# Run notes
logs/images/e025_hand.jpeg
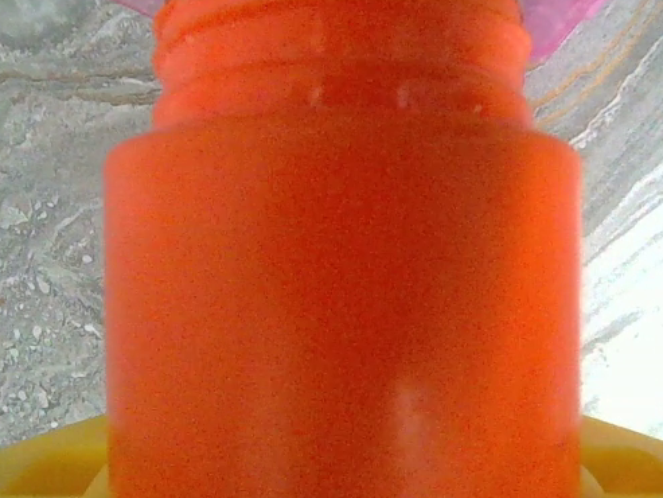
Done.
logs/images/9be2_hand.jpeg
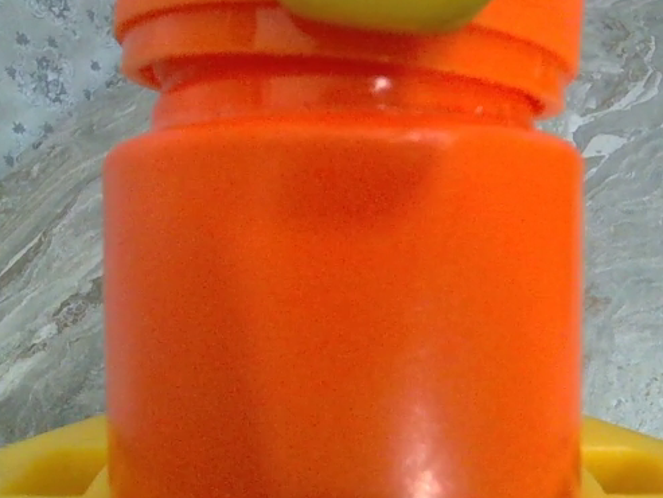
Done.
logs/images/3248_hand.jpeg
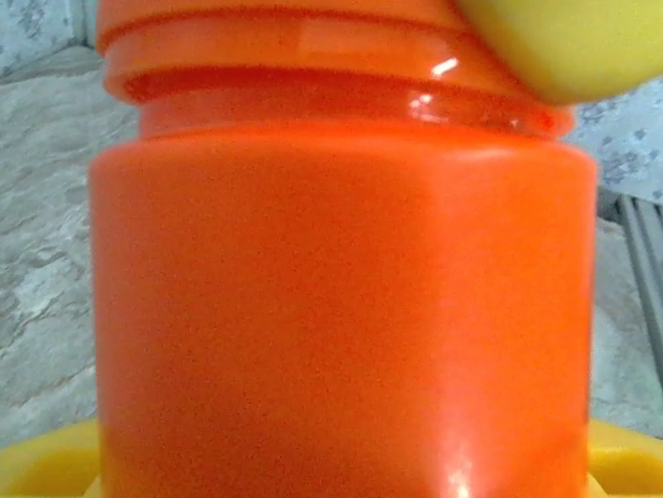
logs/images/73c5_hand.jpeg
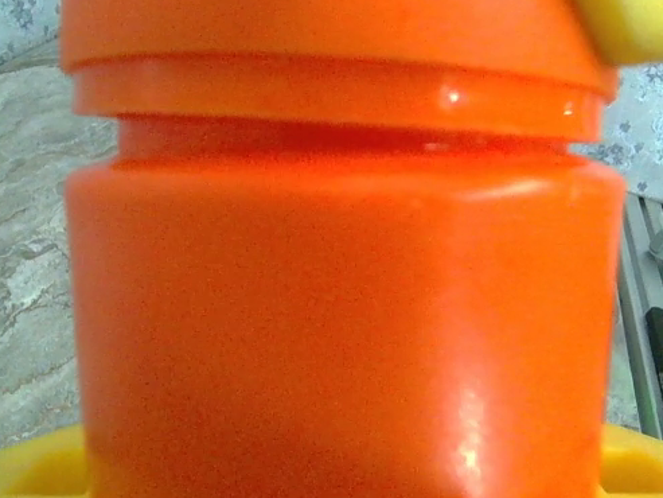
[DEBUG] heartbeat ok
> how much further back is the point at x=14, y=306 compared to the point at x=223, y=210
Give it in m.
Around 0.330 m.
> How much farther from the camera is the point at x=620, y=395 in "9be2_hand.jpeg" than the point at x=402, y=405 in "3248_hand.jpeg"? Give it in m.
0.207 m.
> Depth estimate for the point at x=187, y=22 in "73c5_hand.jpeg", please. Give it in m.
Around 0.044 m.
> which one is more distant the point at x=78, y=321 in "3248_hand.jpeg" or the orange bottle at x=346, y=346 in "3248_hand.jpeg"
The point at x=78, y=321 in "3248_hand.jpeg".
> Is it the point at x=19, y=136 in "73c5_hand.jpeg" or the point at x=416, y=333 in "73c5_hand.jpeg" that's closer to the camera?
The point at x=416, y=333 in "73c5_hand.jpeg".
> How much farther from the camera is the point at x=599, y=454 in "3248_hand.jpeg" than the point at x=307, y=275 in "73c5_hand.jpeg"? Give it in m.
0.025 m.
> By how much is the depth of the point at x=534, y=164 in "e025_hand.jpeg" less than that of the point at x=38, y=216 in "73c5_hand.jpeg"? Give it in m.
0.384 m.
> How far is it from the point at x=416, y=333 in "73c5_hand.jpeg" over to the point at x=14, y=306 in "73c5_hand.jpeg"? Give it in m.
Around 0.404 m.
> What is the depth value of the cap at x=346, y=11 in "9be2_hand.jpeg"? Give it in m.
Around 0.045 m.
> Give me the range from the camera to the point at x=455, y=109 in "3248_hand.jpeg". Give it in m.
Around 0.049 m.
